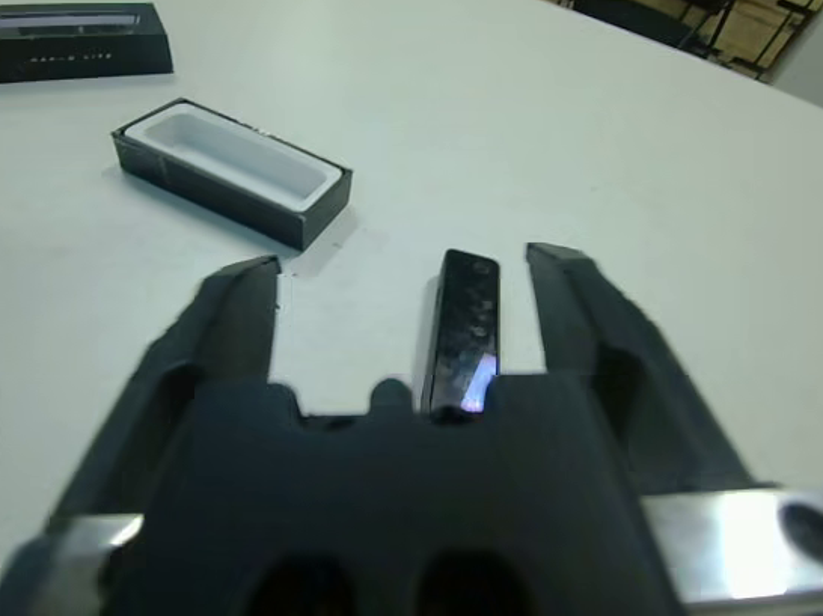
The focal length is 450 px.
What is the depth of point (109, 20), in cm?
27.8
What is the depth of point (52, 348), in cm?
16.0
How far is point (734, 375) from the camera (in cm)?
21.7
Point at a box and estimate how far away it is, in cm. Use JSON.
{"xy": [198, 167], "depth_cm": 20.7}
